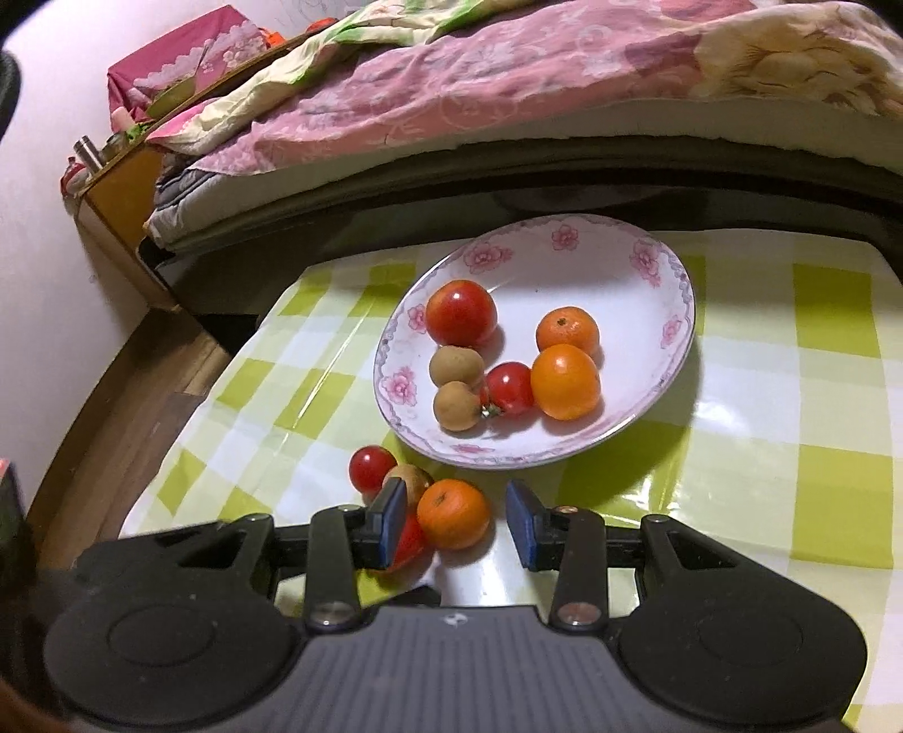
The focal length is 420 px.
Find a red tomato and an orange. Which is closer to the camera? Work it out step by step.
Red tomato: pixel (462, 316), depth ≈ 23.6 cm
Orange: pixel (565, 383), depth ≈ 18.5 cm
Depths: 18.5 < 23.6
Closer: orange
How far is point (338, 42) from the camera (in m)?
0.251
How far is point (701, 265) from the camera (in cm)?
21.4
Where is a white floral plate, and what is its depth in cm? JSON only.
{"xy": [600, 265], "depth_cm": 24.6}
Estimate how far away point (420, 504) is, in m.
0.189
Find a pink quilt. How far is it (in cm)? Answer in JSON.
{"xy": [562, 57], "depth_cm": 17.2}
